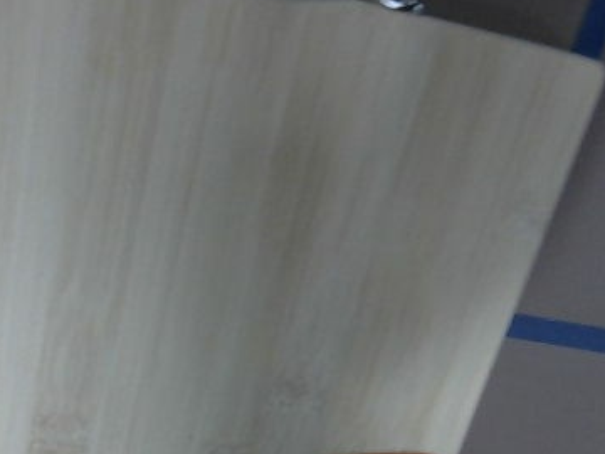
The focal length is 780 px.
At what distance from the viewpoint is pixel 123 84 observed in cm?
22.4

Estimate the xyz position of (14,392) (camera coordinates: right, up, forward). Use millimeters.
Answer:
(-94, -54, 254)

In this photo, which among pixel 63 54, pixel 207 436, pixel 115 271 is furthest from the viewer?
pixel 207 436

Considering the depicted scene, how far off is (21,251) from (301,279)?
86 millimetres

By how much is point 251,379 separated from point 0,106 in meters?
0.114

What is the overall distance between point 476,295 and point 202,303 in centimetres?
9.1

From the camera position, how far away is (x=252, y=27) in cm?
22.4

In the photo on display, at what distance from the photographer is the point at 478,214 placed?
0.249m

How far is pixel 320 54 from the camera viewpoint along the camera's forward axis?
227 millimetres

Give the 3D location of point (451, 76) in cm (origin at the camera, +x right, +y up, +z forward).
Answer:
(4.4, 4.5, 23.4)

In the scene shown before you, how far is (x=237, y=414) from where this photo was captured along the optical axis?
263 millimetres

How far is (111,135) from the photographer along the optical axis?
0.750ft

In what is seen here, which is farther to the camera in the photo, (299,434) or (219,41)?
(299,434)

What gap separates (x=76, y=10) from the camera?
0.715ft

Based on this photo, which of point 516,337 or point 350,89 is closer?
point 350,89

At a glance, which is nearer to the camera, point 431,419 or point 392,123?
point 392,123

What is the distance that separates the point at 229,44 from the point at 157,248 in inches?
2.56

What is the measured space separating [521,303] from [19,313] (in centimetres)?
16.9

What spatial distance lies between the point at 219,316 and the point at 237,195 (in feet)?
0.135

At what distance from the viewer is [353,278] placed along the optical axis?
0.250 m

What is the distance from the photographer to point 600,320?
0.281m

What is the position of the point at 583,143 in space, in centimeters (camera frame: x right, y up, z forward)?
(9.3, 2.7, 25.6)

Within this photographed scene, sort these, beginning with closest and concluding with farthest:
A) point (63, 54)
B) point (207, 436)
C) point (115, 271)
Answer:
point (63, 54)
point (115, 271)
point (207, 436)
